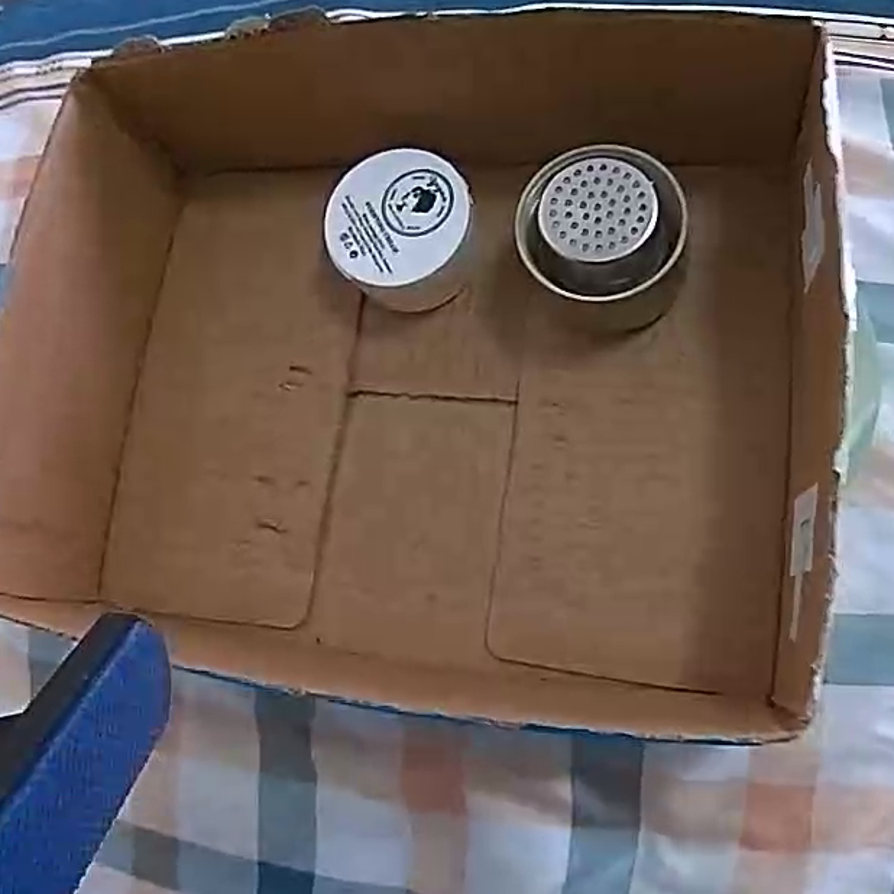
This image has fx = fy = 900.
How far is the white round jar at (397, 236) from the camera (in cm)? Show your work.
Real size ≈ 7.6 cm
Edge pixels: (397, 146), (397, 308)
Size in the image = 308 − 146 = 162 px
Depth = focal length × real size / size in the image = 900 × 7.6 / 162 = 42.2 cm
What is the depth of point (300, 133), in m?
0.43
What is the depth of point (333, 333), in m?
0.43
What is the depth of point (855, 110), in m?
0.41
